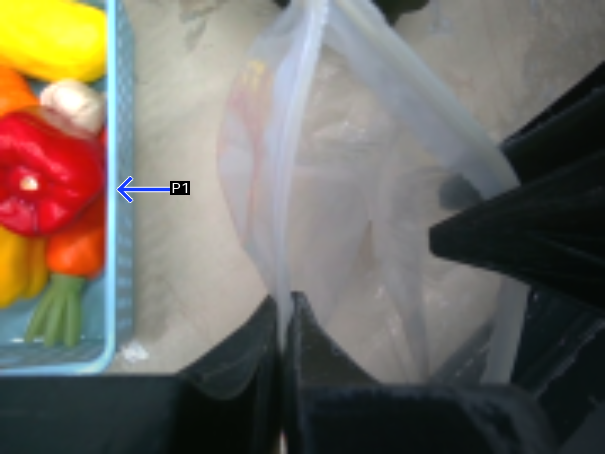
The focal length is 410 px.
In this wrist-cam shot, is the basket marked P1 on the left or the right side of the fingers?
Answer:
left
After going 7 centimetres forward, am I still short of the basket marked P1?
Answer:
yes
